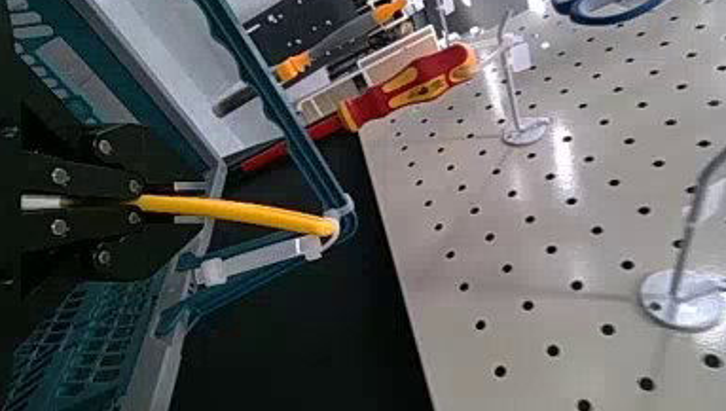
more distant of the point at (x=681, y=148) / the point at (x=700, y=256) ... the point at (x=681, y=148)
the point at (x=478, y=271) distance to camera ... 255 millimetres
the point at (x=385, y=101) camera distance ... 278 millimetres
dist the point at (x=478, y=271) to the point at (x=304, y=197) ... 227 millimetres
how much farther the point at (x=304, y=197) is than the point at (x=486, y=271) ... 179 millimetres
